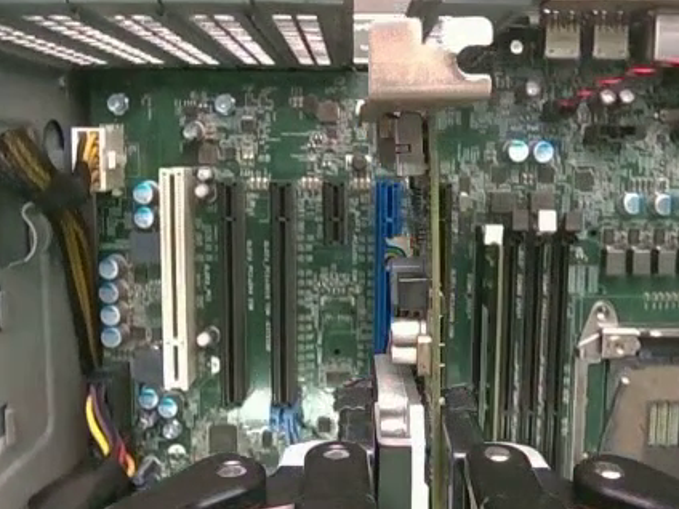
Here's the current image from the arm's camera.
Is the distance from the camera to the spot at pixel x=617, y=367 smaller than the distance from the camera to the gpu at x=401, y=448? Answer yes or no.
No
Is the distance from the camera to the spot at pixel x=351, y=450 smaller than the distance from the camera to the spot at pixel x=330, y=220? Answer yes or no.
Yes
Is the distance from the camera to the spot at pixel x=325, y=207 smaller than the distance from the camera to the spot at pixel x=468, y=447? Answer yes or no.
No
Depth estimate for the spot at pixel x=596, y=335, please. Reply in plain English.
It's about 9.9 inches away.
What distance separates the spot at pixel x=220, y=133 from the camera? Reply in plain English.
Somewhere near 9.7 inches.
